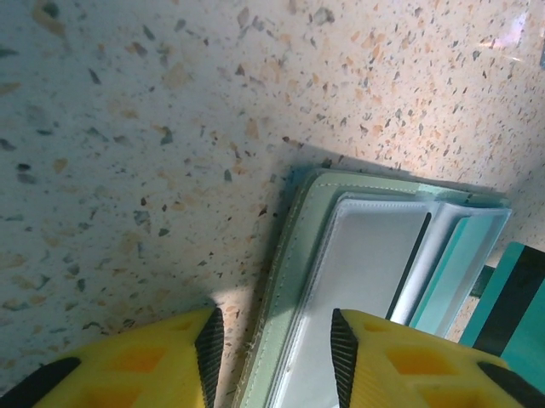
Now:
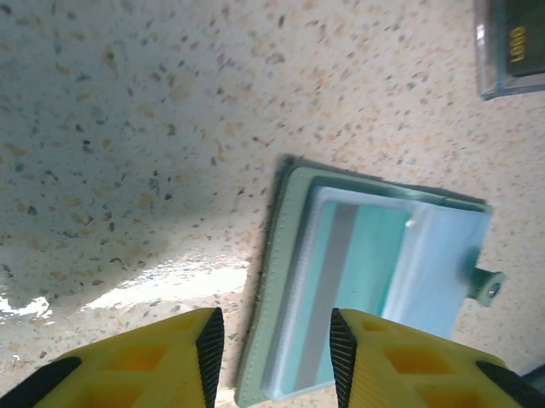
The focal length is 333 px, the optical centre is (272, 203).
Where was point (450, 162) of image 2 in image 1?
[494, 147]
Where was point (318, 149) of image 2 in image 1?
[362, 145]
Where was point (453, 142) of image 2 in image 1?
[502, 123]
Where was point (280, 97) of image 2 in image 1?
[322, 77]
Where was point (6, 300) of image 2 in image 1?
out of view
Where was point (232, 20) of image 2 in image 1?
out of view
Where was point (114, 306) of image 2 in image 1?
hidden
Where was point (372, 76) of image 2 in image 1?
[437, 43]
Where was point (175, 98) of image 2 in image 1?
[172, 84]
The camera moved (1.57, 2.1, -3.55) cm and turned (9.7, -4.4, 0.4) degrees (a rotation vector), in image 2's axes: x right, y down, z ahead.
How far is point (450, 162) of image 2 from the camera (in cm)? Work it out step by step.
Same point in image 1: (494, 147)
Lens distortion: small
With the camera's turn undone = (494, 147) rotated by (-9.7, 4.4, -0.4) degrees = (529, 201)
Shift in x = 529 - 450 = 79 px
Pixels from centre = 529 - 272 = 257 px
Depth = (focal length * move right - pixels from centre * move ahead) / shift = (333 * 1.57 - 257 * (-3.55)) / 79 = (522.81 - (-912.35)) / 79 = 1435.16 / 79 = 18.2 cm
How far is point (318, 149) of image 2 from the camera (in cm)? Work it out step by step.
Same point in image 1: (362, 145)
Lens distortion: small
With the camera's turn undone = (362, 145) rotated by (-9.7, 4.4, -0.4) degrees = (388, 201)
Shift in x = 388 - 318 = 70 px
Pixels from centre = 388 - 272 = 116 px
Depth = (focal length * move right - pixels from centre * move ahead) / shift = (333 * 1.57 - 116 * (-3.55)) / 70 = (522.81 - (-411.8)) / 70 = 934.61 / 70 = 13.4 cm
